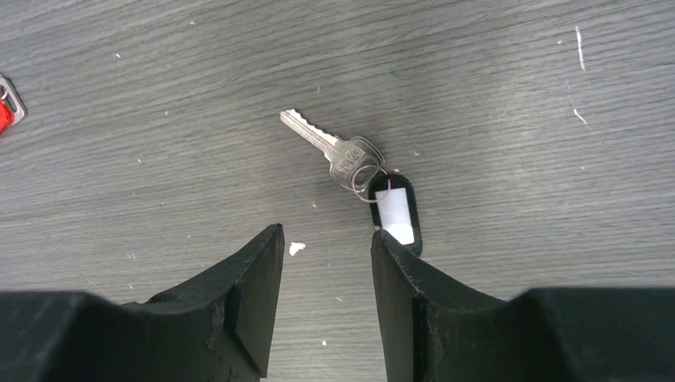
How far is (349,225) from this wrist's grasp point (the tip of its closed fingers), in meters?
0.028

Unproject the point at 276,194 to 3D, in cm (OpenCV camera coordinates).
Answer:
(-2.9, 0.0, 17.7)

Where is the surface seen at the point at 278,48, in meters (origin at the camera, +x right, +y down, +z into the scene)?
(-0.025, -0.066, 0.154)

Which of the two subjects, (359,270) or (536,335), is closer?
(536,335)

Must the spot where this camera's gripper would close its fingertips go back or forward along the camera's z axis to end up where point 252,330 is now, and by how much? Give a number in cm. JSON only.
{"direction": "back", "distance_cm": 5.8}

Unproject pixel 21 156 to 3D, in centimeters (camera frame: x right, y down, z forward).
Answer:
(-18.3, -2.3, 20.0)

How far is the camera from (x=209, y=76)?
0.164m

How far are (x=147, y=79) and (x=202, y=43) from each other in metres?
0.036

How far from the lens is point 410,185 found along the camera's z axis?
16.0 centimetres

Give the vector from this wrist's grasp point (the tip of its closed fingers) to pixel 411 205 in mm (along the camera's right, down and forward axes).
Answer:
(40, -13, 14)

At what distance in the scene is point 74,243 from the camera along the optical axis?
8.40 inches

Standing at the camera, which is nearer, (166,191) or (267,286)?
(267,286)

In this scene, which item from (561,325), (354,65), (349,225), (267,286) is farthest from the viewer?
(349,225)

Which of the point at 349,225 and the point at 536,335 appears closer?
the point at 536,335

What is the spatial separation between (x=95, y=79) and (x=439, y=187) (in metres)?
0.182

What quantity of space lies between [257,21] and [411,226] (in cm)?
11.8

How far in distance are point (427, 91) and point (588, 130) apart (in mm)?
68

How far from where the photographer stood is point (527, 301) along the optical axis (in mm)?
37

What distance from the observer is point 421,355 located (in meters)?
0.066

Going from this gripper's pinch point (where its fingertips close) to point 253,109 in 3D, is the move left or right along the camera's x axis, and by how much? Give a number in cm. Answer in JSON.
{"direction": "left", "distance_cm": 3.5}

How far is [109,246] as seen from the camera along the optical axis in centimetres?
20.9

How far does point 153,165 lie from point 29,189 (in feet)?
0.296

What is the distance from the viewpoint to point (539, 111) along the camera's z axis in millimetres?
142

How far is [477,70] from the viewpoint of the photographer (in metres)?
0.142

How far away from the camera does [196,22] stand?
0.157m

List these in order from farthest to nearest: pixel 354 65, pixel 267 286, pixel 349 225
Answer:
pixel 349 225
pixel 354 65
pixel 267 286

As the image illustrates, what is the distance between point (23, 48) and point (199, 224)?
0.419 feet
